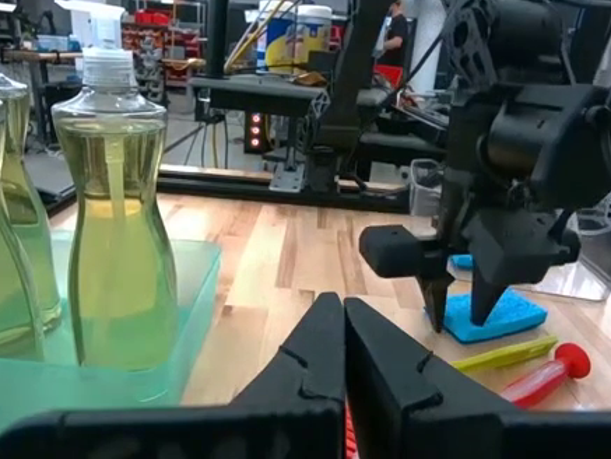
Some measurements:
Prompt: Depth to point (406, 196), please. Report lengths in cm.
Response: The camera is 77.8 centimetres from point (406, 196).

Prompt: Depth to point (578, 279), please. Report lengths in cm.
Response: The camera is 54.0 centimetres from point (578, 279).

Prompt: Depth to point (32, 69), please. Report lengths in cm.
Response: The camera is 340.8 centimetres from point (32, 69).

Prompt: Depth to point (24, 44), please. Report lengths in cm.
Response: The camera is 341.6 centimetres from point (24, 44).

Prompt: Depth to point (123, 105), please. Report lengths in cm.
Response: The camera is 26.3 centimetres from point (123, 105).

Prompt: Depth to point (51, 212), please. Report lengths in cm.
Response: The camera is 60.9 centimetres from point (51, 212).

